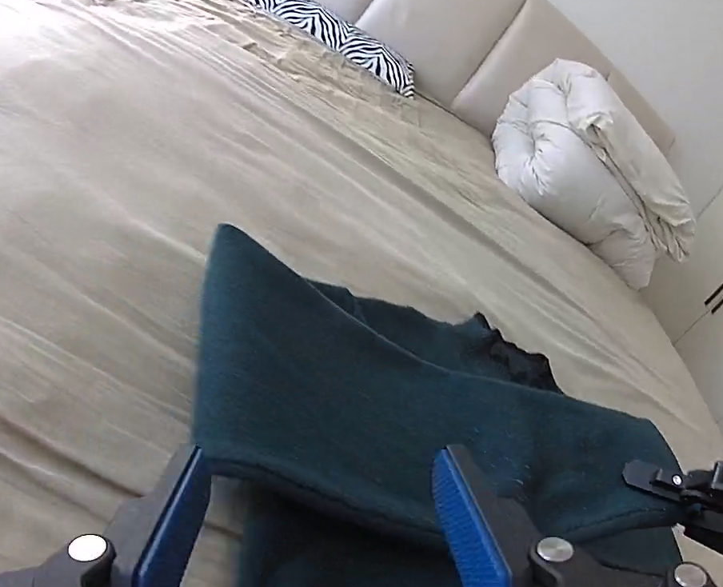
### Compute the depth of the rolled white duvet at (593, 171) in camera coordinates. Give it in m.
I'd estimate 1.27 m.

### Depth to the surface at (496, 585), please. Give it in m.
0.07 m, roughly.

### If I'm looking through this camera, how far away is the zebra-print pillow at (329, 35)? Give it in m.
The zebra-print pillow at (329, 35) sits about 1.36 m away.

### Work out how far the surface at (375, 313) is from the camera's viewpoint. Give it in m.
Close to 0.35 m.

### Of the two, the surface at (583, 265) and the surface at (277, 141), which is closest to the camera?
The surface at (277, 141), it seems.

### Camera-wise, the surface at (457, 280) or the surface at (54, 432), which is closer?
The surface at (54, 432), it seems.

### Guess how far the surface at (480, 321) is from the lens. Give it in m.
The surface at (480, 321) sits about 0.44 m away.

